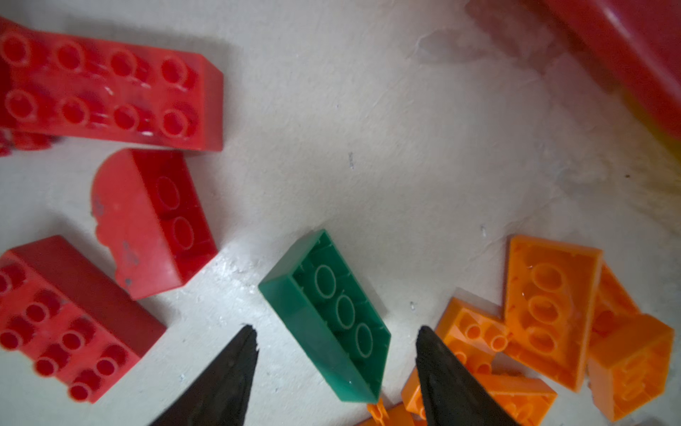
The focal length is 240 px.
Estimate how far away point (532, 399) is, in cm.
13.0
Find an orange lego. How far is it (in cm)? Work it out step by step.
Position in the image: (554, 271)
Endpoints: (536, 370), (558, 242)
Size in pixels = sqrt((558 - 536)^2 + (370 - 242)^2) = 130 px
Physical size: about 6.4 cm
Depth = focal length * physical size / size in pixels = 240 * 6.4 / 130 = 11.8 cm
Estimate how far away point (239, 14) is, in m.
0.100
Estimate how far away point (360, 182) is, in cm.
11.7
